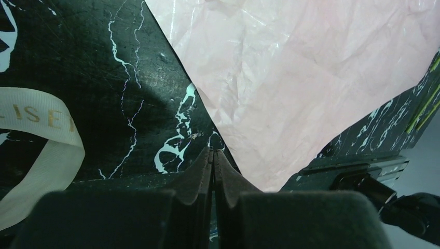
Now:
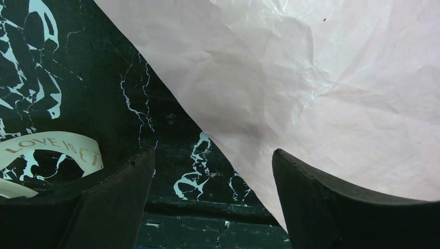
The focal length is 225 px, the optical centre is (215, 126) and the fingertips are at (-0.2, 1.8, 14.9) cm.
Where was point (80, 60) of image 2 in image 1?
out of view
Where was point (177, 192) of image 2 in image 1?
[157, 166]
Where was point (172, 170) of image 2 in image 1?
[154, 136]
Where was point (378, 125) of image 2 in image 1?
[307, 73]
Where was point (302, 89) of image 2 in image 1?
[270, 38]
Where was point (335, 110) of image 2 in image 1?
[289, 59]
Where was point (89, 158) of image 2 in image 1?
[64, 123]
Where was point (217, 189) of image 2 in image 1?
[197, 152]
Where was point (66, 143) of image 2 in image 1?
[20, 108]
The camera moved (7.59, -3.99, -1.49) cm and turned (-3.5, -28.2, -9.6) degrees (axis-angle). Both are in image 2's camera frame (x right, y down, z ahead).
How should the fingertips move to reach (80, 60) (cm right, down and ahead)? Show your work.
In image 1: out of view, so can't triangulate
Depth: about 13.4 cm
Right of the camera: about -8.2 cm
Down from the camera: about -4.0 cm
From the fingertips = (right, down, depth) - fingertips = (-8.2, -4.0, 13.4) - (-0.2, 1.8, 14.9) = (-8.0, -5.8, -1.5) cm
Between the fingers? no
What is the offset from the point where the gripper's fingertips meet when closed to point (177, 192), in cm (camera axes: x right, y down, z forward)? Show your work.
In image 1: (157, 166)
Lens distortion: small
With the camera's turn undone = (157, 166) rotated by (3.5, 28.2, 9.6) degrees = (265, 151)
Shift in x = 265 - 177 = 88 px
Pixels from centre = 265 - 215 = 50 px
Depth = (focal length * move right - pixels from centre * move ahead) / shift = (225 * 7.59 - 50 * (-1.49)) / 88 = (1707.75 - (-74.5)) / 88 = 1782.25 / 88 = 20.3 cm
Right of the camera = (x - centre x) * depth / focal length = (177 - 215) * 20.3 / 225 = -3.4 cm
Down from the camera = (y - centre y) * depth / focal length = (192 - 126) * 20.3 / 225 = 6.0 cm
From the fingertips = (right, down, depth) - fingertips = (-3.4, 6.0, 20.3) - (-0.2, 1.8, 14.9) = (-3.2, 4.2, 5.4) cm
Between the fingers? no
